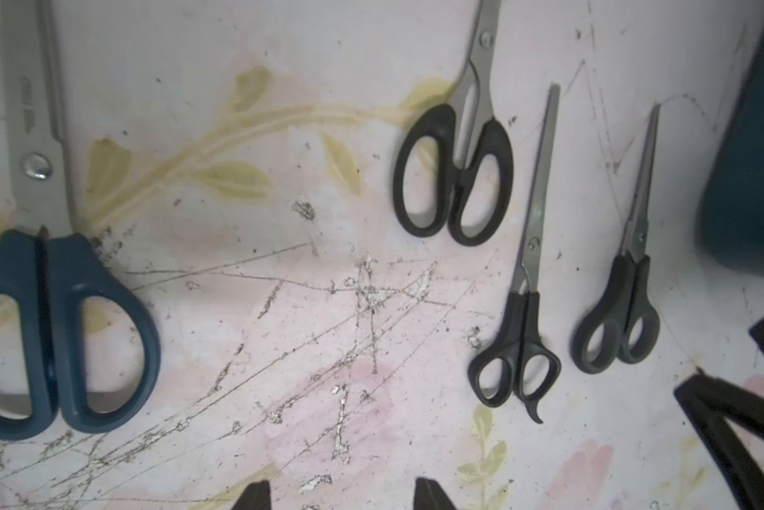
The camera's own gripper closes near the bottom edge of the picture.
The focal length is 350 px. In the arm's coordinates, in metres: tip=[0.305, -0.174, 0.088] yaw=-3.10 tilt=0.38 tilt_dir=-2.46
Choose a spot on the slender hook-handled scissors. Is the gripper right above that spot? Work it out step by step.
Slender hook-handled scissors: pixel (516, 345)
Where the gripper would land: (294, 381)
Error right in the image ~ 0.119 m
Error up in the image ~ 0.005 m
Image right, in the arm's axes = (cos(yaw), sin(yaw)) = (cos(-3.10), sin(-3.10)) = (-0.999, -0.042)
Image up, in the arm's axes = (-sin(yaw), cos(yaw)) = (0.042, -0.999)
Move = error right * image right + error up * image up = 0.119 * (-0.999, -0.042) + 0.005 * (0.042, -0.999) = (-0.119, -0.010) m
Goal = tip + move = (0.305, -0.174) + (-0.119, -0.010) = (0.186, -0.184) m
Length of the move = sqrt((-0.119)**2 + (-0.010)**2) = 0.119 m
Lined up (within 0.02 m)? 0.119 >= 0.02, so no
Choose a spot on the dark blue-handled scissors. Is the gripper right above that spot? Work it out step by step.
Dark blue-handled scissors: pixel (42, 267)
Where the gripper would land: (294, 381)
Error right in the image ~ -0.085 m
Error up in the image ~ 0.056 m
Image right, in the arm's axes = (cos(yaw), sin(yaw)) = (cos(-3.10), sin(-3.10)) = (-0.999, -0.042)
Image up, in the arm's axes = (-sin(yaw), cos(yaw)) = (0.042, -0.999)
Move = error right * image right + error up * image up = -0.085 * (-0.999, -0.042) + 0.056 * (0.042, -0.999) = (0.087, -0.052) m
Goal = tip + move = (0.305, -0.174) + (0.087, -0.052) = (0.392, -0.226) m
Length of the move = sqrt(0.087**2 + (-0.052)**2) = 0.101 m
Lined up (within 0.02 m)? 0.101 >= 0.02, so no
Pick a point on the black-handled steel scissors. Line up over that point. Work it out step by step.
Black-handled steel scissors: pixel (624, 308)
Where the gripper would land: (294, 381)
Error right in the image ~ 0.192 m
Error up in the image ~ 0.019 m
Image right, in the arm's axes = (cos(yaw), sin(yaw)) = (cos(-3.10), sin(-3.10)) = (-0.999, -0.042)
Image up, in the arm's axes = (-sin(yaw), cos(yaw)) = (0.042, -0.999)
Move = error right * image right + error up * image up = 0.192 * (-0.999, -0.042) + 0.019 * (0.042, -0.999) = (-0.191, -0.027) m
Goal = tip + move = (0.305, -0.174) + (-0.191, -0.027) = (0.114, -0.201) m
Length of the move = sqrt((-0.191)**2 + (-0.027)**2) = 0.193 m
Already lined up (within 0.02 m)? 0.193 >= 0.02, so no
